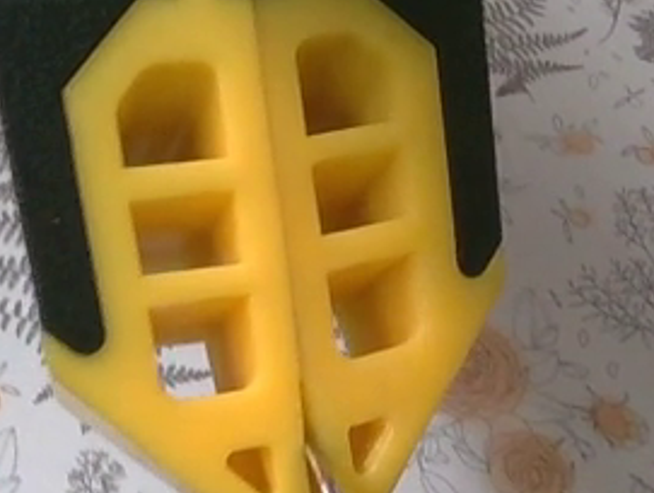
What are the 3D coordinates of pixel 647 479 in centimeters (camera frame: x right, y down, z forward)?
(10.9, 7.9, 31.8)

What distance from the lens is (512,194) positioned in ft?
1.274

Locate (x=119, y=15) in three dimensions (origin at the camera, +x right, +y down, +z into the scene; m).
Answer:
(-0.020, -0.023, 0.093)

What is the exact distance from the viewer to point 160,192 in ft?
0.310

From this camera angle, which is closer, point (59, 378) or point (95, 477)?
point (59, 378)

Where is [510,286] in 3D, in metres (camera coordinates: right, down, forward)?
(0.070, 0.015, 0.360)

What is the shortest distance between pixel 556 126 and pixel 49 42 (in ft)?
1.146

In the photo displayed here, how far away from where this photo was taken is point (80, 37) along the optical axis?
92 millimetres

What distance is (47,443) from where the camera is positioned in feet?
0.999

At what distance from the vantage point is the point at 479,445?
12.57 inches

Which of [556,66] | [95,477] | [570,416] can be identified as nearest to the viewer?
[95,477]

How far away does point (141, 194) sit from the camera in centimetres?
9.4

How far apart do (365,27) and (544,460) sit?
0.814 feet

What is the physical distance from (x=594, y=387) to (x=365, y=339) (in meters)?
0.238

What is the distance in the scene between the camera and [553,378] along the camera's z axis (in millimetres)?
338

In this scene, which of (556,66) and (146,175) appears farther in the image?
(556,66)

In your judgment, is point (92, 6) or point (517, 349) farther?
point (517, 349)

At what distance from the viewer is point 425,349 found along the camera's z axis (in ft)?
0.350

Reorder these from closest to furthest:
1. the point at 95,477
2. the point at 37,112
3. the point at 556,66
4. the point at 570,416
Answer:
1. the point at 37,112
2. the point at 95,477
3. the point at 570,416
4. the point at 556,66

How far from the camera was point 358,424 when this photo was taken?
10.8 cm

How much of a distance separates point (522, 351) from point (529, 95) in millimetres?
135

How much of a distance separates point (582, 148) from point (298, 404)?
1.092 ft
